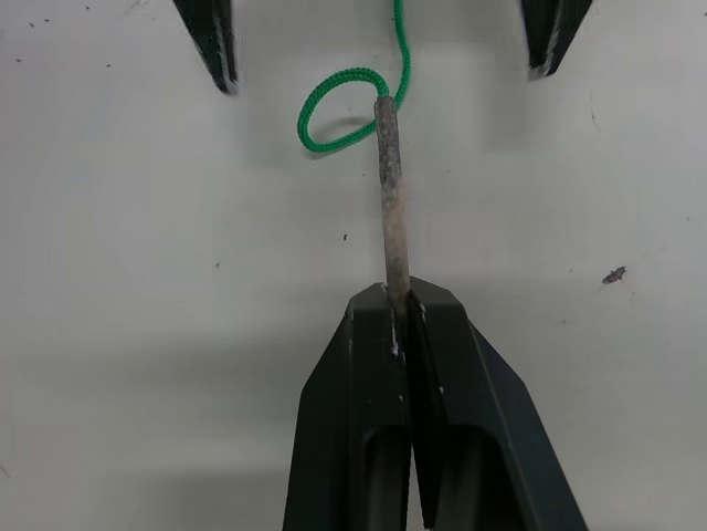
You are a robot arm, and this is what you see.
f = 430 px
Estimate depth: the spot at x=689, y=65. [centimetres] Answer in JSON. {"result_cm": 12.1}
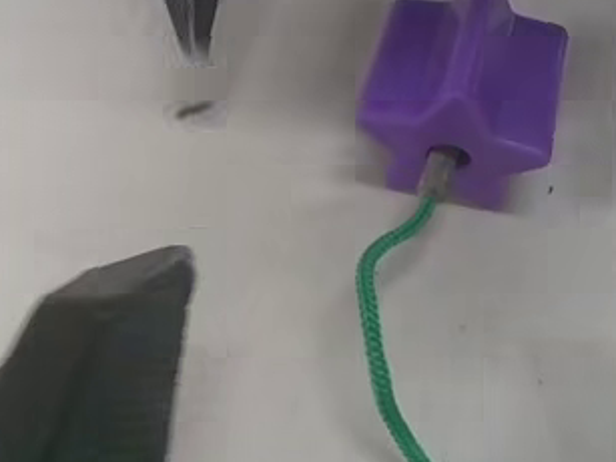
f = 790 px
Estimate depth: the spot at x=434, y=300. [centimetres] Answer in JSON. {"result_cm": 13.6}
